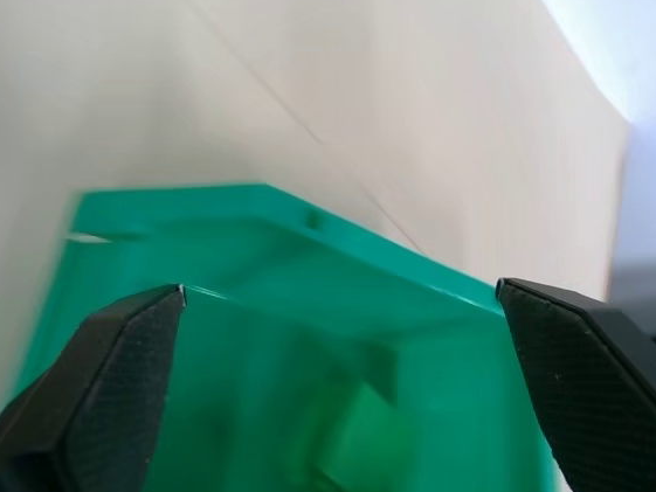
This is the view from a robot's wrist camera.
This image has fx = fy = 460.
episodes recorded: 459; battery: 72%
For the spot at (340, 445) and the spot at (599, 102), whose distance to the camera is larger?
The spot at (599, 102).
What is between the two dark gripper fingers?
part of a green container
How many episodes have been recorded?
459 episodes
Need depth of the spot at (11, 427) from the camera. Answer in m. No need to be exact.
0.06 m.
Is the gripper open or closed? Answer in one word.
open
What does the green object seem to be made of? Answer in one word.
plastic
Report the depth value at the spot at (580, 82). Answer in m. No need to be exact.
0.53 m.
